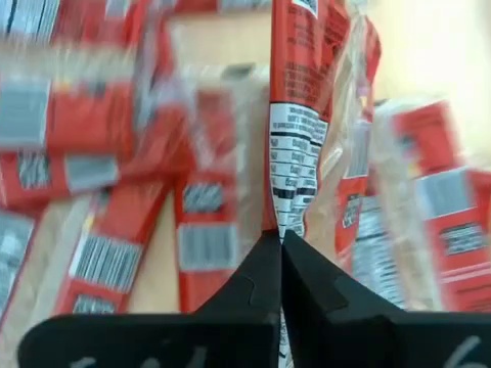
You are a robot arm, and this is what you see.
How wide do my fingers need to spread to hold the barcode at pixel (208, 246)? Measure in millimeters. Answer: 37 mm
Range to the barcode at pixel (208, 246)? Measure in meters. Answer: 0.21 m
